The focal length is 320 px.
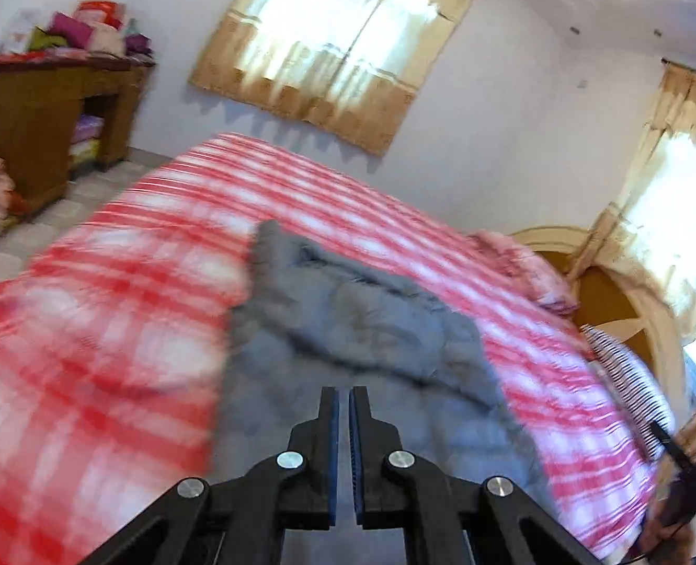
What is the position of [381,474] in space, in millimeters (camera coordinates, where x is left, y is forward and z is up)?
(-8, 67, -46)

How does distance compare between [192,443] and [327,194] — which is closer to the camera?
[192,443]

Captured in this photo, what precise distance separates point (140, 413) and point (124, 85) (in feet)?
6.50

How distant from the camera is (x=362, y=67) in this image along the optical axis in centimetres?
174.4

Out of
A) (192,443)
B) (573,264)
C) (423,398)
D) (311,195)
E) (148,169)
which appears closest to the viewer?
(192,443)

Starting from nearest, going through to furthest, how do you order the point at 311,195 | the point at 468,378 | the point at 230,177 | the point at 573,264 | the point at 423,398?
the point at 423,398, the point at 468,378, the point at 230,177, the point at 311,195, the point at 573,264

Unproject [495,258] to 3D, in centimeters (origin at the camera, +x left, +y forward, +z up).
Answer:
(-70.1, 140.6, 12.2)

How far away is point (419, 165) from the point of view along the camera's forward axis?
2215 millimetres

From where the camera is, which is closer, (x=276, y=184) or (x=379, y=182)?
(x=276, y=184)

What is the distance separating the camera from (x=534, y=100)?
6.475 feet

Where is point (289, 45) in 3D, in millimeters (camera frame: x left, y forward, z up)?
(349, 1584, 1506)

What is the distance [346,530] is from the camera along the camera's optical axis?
188 millimetres

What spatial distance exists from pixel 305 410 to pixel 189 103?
2183 mm

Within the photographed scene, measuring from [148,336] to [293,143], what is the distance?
2013 mm

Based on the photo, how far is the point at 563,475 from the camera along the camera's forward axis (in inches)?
14.58

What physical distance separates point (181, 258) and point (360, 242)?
43.5cm

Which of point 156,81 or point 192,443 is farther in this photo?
point 156,81

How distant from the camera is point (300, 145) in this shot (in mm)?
2012

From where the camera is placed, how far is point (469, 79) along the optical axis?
1879 mm

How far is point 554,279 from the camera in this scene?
1.30m

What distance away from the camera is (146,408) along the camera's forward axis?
0.20 metres

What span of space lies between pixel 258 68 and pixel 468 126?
1525mm

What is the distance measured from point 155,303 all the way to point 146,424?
13.9 cm
